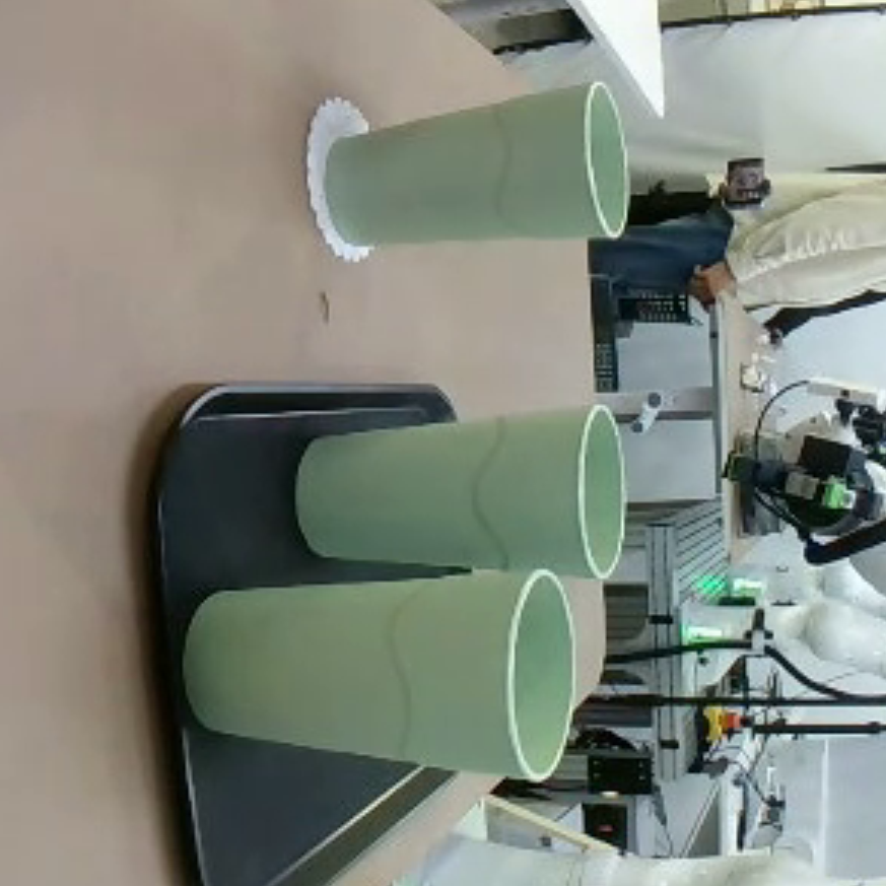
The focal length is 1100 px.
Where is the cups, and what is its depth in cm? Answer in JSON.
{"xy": [473, 168], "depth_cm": 57.7}
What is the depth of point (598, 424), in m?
0.532
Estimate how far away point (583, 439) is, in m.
0.514
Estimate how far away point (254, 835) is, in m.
0.531
